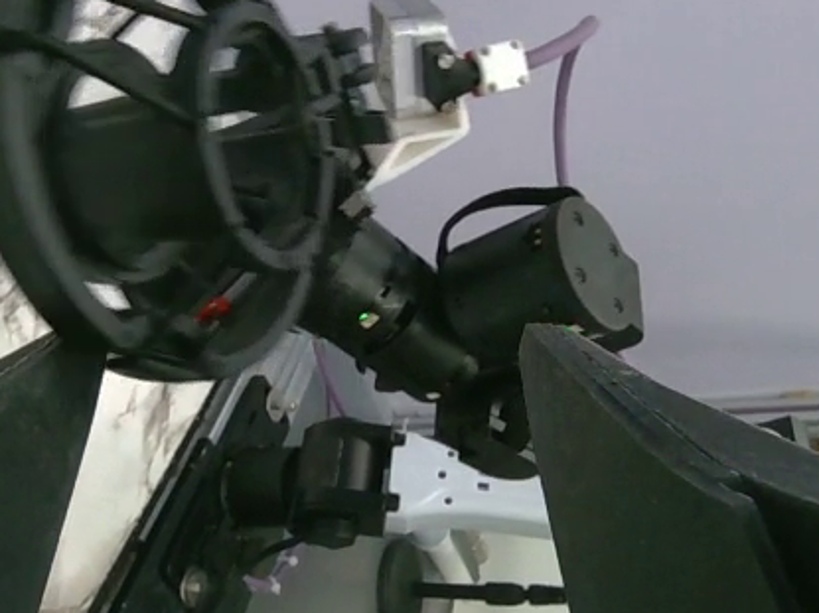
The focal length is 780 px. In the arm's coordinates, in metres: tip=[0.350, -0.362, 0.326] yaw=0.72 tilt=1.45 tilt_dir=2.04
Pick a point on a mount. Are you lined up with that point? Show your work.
Mount: pixel (147, 188)
Going straight down, the gripper lands: left of the picture
Offset right in the picture ≈ -0.033 m (measured parallel to the ground, though from here the point appears right of the landing spot)
Offset up in the picture ≈ 0.022 m
Picture right, in the arm's axes = (cos(yaw), sin(yaw)) = (cos(0.72), sin(0.72)) = (0.752, 0.659)
Picture up, in the arm's axes = (-sin(yaw), cos(yaw)) = (-0.659, 0.752)
Move = offset right × picture right + offset up × picture up = -0.033 × (0.752, 0.659) + 0.022 × (-0.659, 0.752) = (-0.039, -0.005) m
Target = tip + move = (0.350, -0.362) + (-0.039, -0.005) = (0.311, -0.367) m
Length of the move = √((-0.039)² + (-0.005)²) = 0.039 m
Lined up (within 0.02 m)? 0.039 ≥ 0.02, so no
